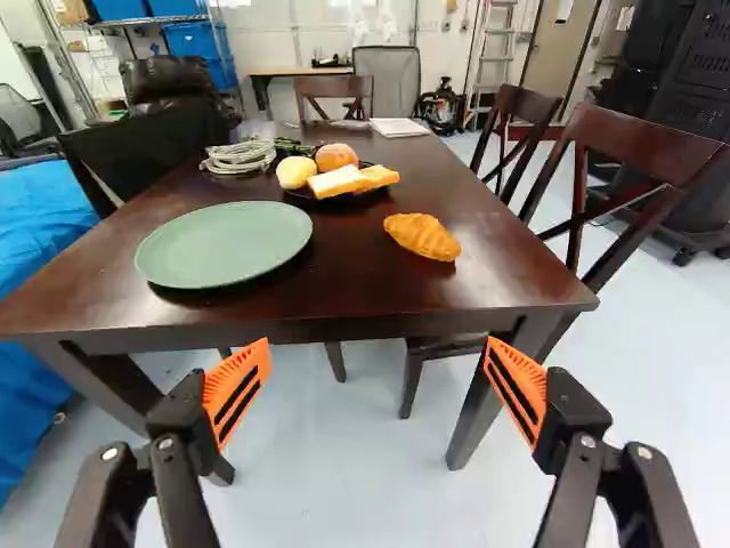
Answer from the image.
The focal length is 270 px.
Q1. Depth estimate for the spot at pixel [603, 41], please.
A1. 3617 millimetres

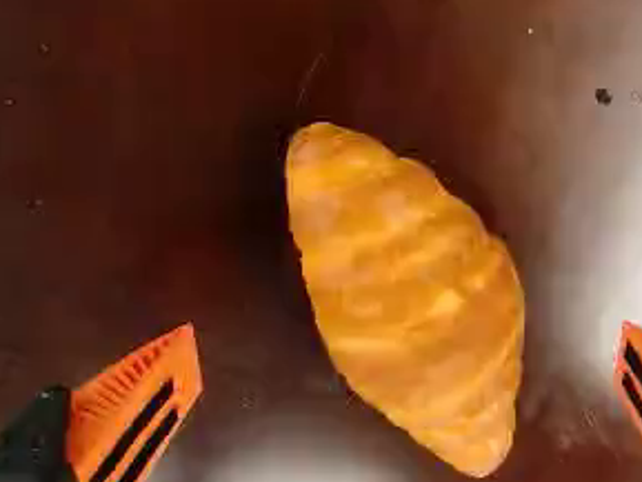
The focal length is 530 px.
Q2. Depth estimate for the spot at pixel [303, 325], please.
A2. 204 millimetres

